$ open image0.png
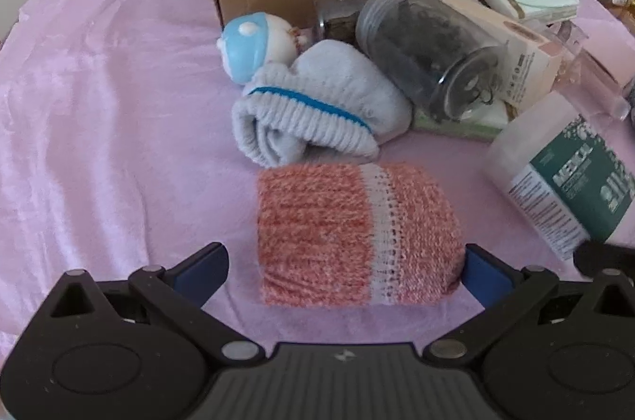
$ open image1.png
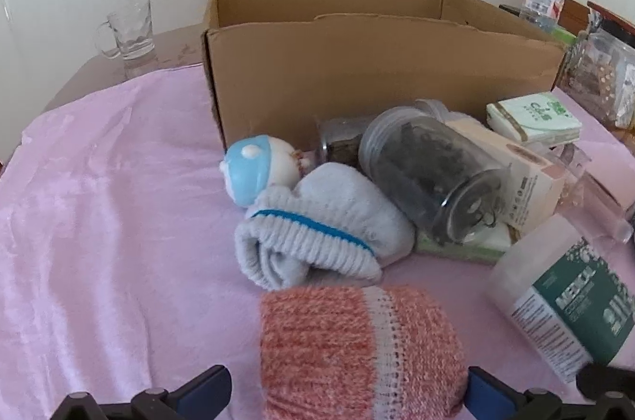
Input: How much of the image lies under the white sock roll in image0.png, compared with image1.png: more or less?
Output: more
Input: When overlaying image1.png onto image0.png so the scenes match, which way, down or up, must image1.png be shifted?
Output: up
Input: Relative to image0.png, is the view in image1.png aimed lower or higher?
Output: higher
